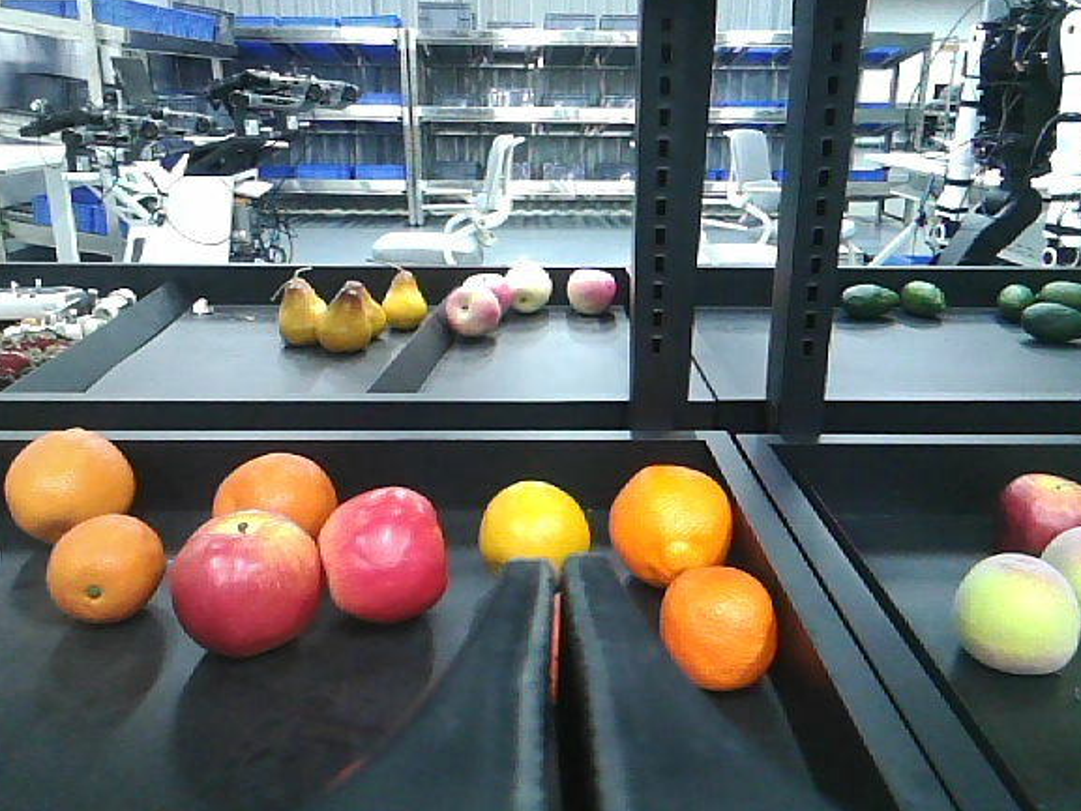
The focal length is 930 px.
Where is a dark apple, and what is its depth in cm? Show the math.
Pixel: (244, 577)
Endpoints: (224, 516), (269, 649)
Apparent span = √((269 - 224)² + (649 - 516)²) = 140 px
Physical span ≈ 9.2 cm
Depth = focal length · physical span / apparent span = 930 · 9.2 / 140 = 61.1 cm
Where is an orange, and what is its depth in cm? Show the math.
Pixel: (718, 630)
Endpoints: (718, 566), (718, 690)
Apparent span = 690 - 566 = 124 px
Physical span ≈ 7.4 cm
Depth = focal length · physical span / apparent span = 930 · 7.4 / 124 = 55.5 cm
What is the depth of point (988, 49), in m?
2.411
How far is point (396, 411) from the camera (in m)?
0.916
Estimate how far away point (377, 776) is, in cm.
7.0
